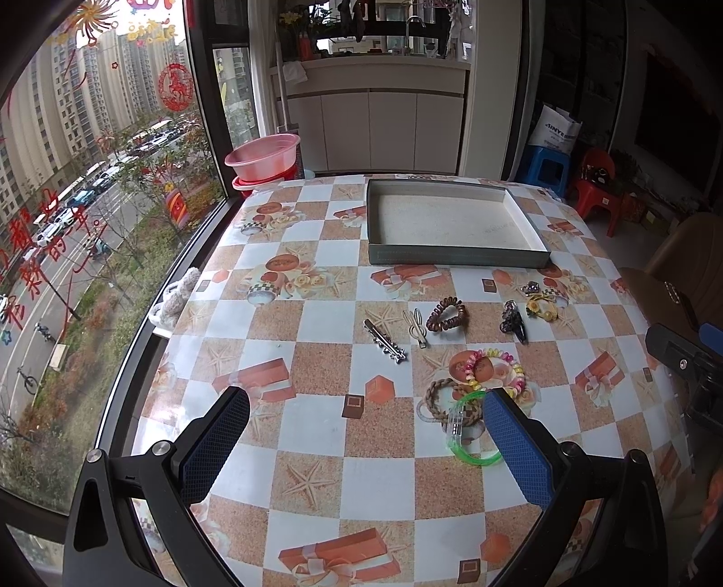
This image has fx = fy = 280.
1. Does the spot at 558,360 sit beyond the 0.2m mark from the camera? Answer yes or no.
yes
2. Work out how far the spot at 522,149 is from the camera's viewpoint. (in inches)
52.1in
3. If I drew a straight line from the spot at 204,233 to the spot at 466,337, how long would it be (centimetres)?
130.4cm
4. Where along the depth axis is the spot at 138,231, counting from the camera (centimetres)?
75.6cm
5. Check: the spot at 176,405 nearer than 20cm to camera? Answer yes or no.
no
